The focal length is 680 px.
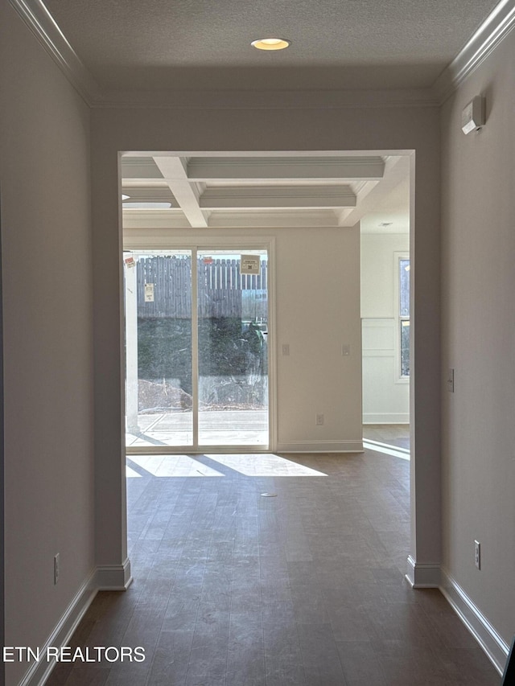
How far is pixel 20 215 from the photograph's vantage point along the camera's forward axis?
8.21 feet

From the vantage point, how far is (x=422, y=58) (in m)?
3.22

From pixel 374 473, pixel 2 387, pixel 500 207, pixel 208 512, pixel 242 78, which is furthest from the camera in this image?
pixel 374 473

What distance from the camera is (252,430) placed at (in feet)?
25.2

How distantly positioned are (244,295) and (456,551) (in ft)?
15.3

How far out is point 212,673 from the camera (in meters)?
2.78

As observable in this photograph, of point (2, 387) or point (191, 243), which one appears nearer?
point (2, 387)

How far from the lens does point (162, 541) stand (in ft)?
14.9

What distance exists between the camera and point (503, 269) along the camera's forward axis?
2.75 meters

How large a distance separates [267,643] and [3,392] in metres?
1.65

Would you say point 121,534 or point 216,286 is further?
point 216,286

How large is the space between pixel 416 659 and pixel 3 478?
6.11 ft

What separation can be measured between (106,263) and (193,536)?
2.02m

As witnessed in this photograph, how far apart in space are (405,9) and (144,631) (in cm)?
292

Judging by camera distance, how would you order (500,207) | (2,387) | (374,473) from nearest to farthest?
(2,387) < (500,207) < (374,473)

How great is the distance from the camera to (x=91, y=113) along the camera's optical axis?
367cm

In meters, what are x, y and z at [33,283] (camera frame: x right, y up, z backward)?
(-0.87, 0.23, -2.64)

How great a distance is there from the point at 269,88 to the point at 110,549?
2603 millimetres

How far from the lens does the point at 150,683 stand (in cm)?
271

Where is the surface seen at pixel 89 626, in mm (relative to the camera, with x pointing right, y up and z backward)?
(-794, -1340, -3240)

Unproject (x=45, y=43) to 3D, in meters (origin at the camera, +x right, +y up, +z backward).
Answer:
(-0.88, 1.24, -2.83)

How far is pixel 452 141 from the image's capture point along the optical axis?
3475mm

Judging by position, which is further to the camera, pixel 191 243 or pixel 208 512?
pixel 191 243
